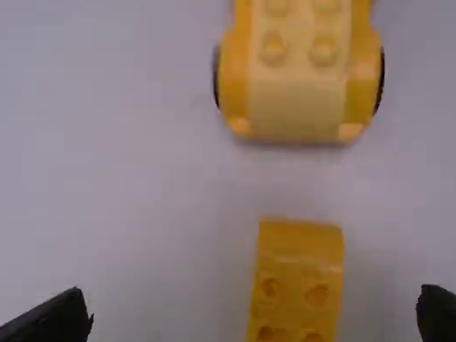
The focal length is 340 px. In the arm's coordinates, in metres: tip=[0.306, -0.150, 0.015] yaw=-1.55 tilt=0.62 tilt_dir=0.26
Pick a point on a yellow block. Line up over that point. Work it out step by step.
Yellow block: pixel (295, 304)
Going straight down, the gripper lands at: (266, 290)
Offset right in the picture ≈ 0.011 m
Offset up in the picture ≈ -0.004 m
Picture right, in the arm's axes = (cos(yaw), sin(yaw)) = (cos(-1.55), sin(-1.55)) = (0.021, -1.000)
Picture up, in the arm's axes = (-sin(yaw), cos(yaw)) = (1.000, 0.021)
Move = offset right × picture right + offset up × picture up = 0.011 × (0.021, -1.000) + (-0.004) × (1.000, 0.021) = (-0.004, -0.011) m
New position = tip + move = (0.306, -0.150) + (-0.004, -0.011) = (0.302, -0.161) m
Length of the move = √((-0.004)² + (-0.011)²) = 0.012 m
Already lined up (within 0.02 m)? 0.012 < 0.02, so yes
